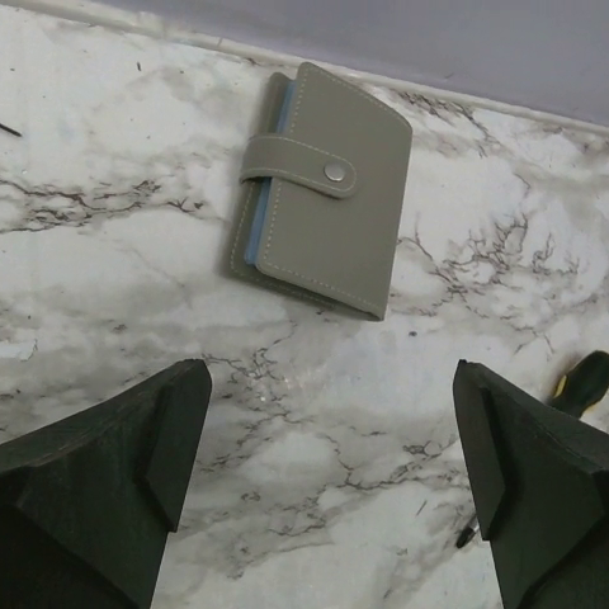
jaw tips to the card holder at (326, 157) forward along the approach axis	11.0 cm.
